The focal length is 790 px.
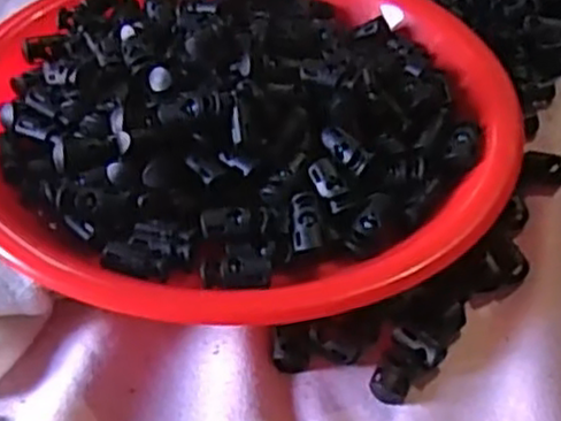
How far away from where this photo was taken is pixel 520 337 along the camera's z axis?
0.32m

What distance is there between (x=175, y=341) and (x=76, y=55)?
150mm

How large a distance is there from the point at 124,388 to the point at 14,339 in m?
0.05

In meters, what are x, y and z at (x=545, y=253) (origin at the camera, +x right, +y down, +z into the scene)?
(0.114, 0.018, 0.348)

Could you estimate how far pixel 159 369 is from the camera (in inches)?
12.14

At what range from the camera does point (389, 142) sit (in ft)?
1.15

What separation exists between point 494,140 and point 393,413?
0.13 m

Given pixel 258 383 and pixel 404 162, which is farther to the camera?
pixel 404 162

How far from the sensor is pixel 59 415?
0.28m

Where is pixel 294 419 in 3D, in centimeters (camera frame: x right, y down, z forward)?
(0.5, 7.8, 29.8)

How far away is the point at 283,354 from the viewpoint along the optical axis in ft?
1.02

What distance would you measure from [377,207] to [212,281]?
7.5 centimetres

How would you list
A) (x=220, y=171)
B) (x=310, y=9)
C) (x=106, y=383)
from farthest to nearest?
1. (x=310, y=9)
2. (x=220, y=171)
3. (x=106, y=383)

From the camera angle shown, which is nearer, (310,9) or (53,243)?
(53,243)

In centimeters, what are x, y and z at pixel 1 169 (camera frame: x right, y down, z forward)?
(-12.2, -1.8, 34.0)

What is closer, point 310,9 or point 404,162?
point 404,162

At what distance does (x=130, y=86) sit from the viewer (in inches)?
13.80

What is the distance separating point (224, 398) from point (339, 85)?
143 mm

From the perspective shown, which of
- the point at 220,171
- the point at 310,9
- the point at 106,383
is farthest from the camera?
the point at 310,9

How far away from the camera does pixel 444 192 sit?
33.7 cm

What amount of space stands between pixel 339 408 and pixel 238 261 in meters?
0.07

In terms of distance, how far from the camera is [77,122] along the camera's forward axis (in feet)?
1.13

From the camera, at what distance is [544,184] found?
1.201 ft
